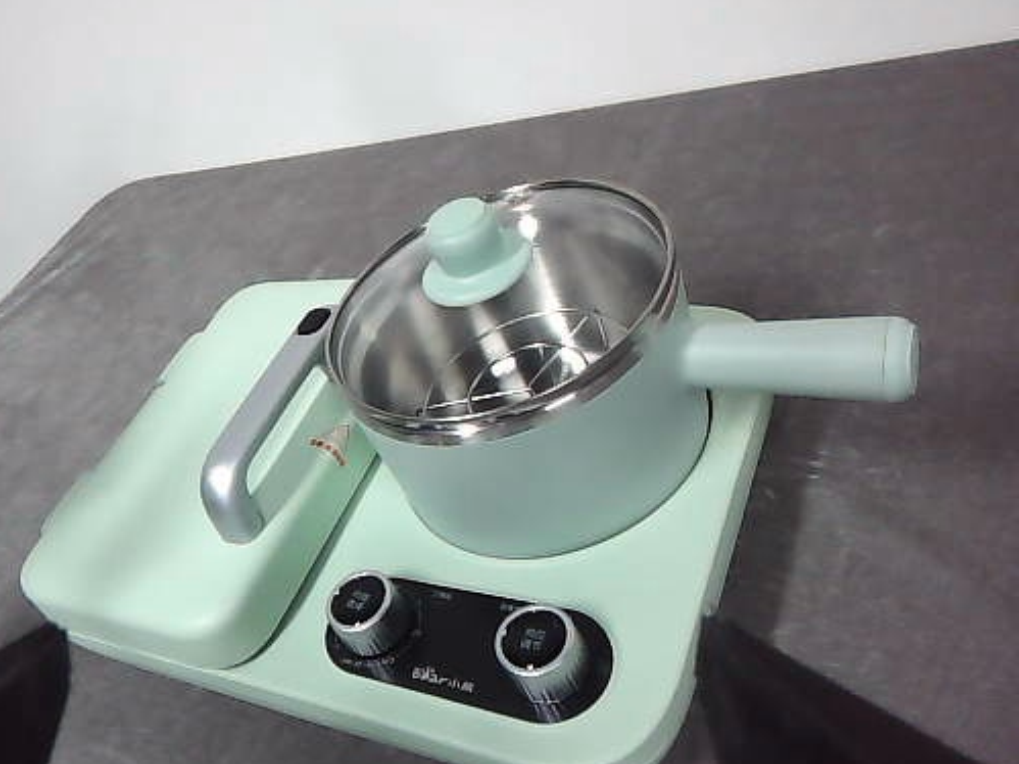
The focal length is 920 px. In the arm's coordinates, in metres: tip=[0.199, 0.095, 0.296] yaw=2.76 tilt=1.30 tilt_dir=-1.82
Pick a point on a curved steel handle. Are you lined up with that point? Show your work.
Curved steel handle: pixel (235, 440)
Where the gripper would land if it went straight down: below the image
Gap right in the image ≈ -0.143 m
Gap up in the image ≈ 0.268 m
Image right, in the arm's axes = (cos(yaw), sin(yaw)) = (cos(2.76), sin(2.76)) = (-0.928, 0.372)
Image up, in the arm's axes = (-sin(yaw), cos(yaw)) = (-0.372, -0.928)
Move = gap right × image right + gap up × image up = -0.143 × (-0.928, 0.372) + 0.268 × (-0.372, -0.928) = (0.033, -0.302) m
Target = tip + move = (0.199, 0.095) + (0.033, -0.302) = (0.232, -0.207) m
Length of the move = √(0.033² + (-0.302)²) = 0.304 m
Lined up (within 0.02 m)? 0.304 ≥ 0.02, so no
